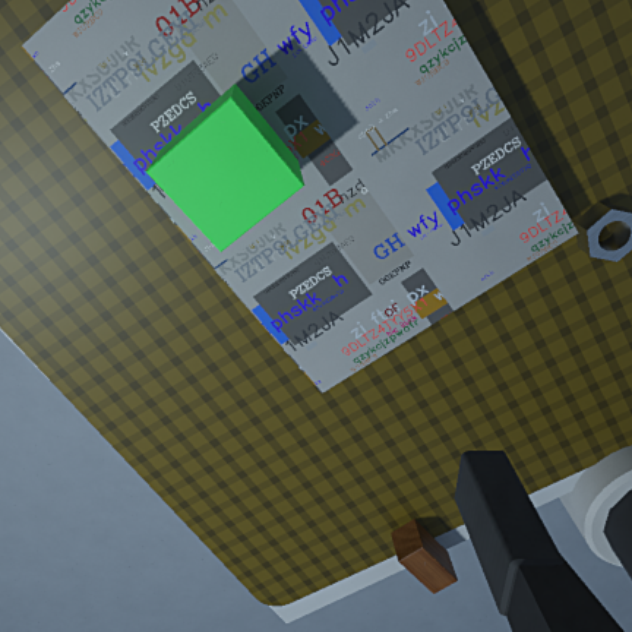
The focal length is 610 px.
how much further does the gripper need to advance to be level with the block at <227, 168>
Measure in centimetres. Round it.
16
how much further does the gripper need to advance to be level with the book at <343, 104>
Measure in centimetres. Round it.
21
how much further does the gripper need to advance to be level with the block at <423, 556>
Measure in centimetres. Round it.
20
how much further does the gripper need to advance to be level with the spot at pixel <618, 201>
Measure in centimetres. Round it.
23
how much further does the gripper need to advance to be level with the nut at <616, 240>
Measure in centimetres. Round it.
22
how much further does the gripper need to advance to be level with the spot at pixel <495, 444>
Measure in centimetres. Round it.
23
